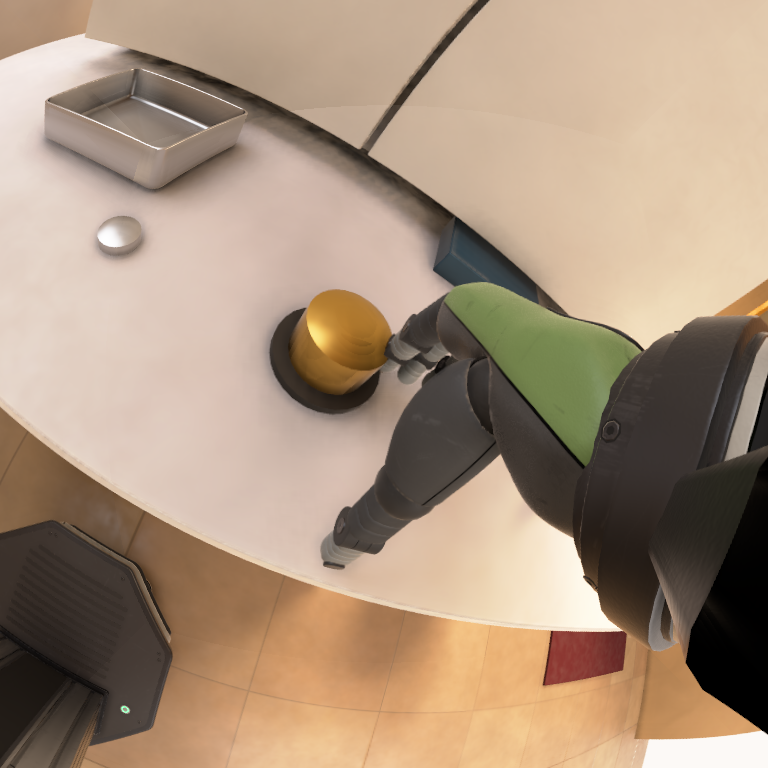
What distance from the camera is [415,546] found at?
0.667 feet

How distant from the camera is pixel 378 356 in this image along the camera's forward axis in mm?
199

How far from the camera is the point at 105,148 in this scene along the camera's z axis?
174 mm

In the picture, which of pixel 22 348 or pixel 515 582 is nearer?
pixel 22 348

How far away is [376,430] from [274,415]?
0.067 metres

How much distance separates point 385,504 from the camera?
0.110 metres

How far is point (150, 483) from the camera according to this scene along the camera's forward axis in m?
0.141

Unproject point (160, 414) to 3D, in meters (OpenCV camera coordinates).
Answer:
(-0.115, 0.016, 0.157)

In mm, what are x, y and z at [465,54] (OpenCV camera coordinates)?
(74, -299, 217)

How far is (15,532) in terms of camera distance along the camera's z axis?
0.403 m

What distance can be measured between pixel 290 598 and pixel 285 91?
1148 millimetres

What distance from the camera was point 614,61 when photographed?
175 mm

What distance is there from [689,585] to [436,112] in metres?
0.379

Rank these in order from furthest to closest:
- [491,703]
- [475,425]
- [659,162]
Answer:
[491,703] → [659,162] → [475,425]

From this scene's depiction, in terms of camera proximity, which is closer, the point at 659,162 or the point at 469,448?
the point at 469,448

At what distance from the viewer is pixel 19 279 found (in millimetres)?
128

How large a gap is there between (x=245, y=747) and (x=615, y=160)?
4.778 ft

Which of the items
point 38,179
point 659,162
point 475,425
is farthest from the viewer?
point 659,162

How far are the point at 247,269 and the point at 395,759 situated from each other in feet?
4.868

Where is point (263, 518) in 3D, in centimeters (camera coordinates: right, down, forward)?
(-6.1, 6.8, 16.5)

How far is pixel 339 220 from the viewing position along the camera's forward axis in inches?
12.13

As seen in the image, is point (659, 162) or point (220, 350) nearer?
point (220, 350)

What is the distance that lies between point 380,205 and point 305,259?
0.503 ft
